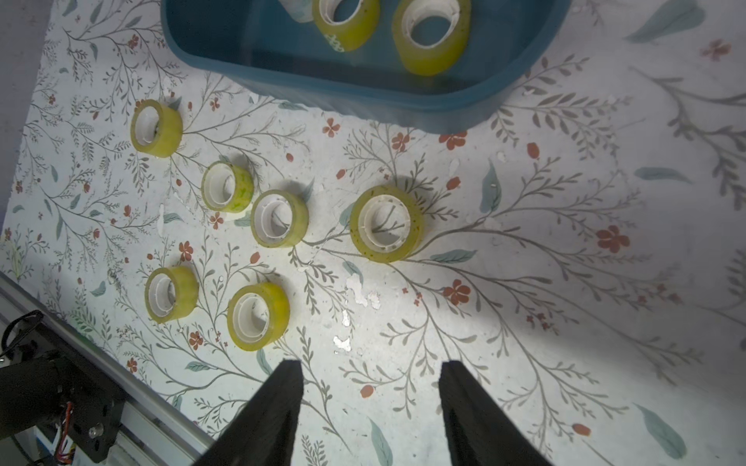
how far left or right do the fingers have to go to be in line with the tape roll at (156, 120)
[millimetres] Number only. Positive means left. 221
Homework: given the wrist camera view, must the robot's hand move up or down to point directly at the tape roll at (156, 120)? up
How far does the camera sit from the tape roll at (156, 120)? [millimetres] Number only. 268
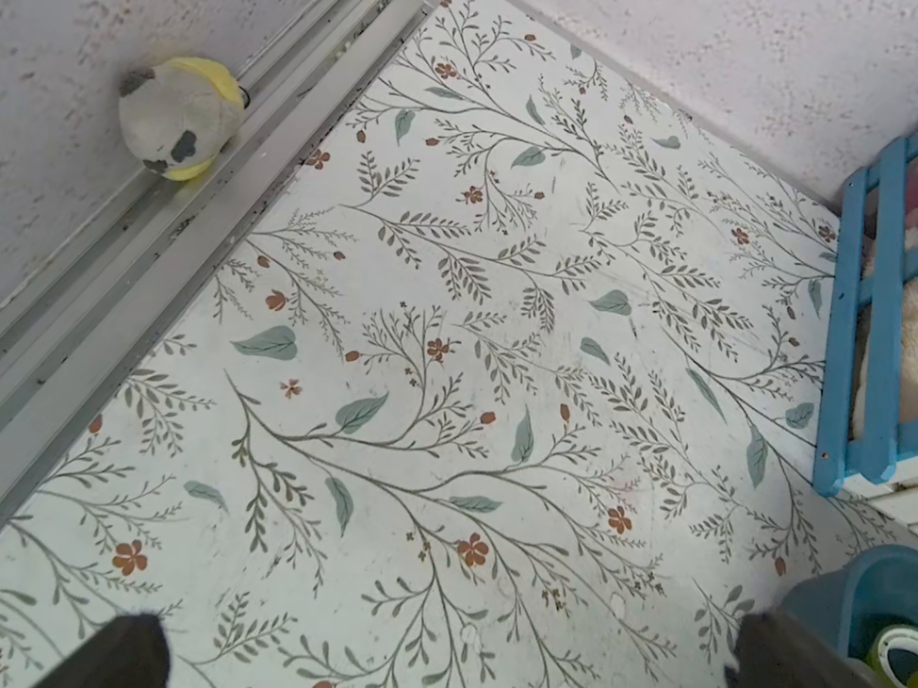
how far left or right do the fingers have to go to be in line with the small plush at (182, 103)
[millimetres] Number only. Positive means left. 161
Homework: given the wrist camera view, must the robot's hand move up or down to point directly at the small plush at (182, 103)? up
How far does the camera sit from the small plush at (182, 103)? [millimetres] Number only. 360
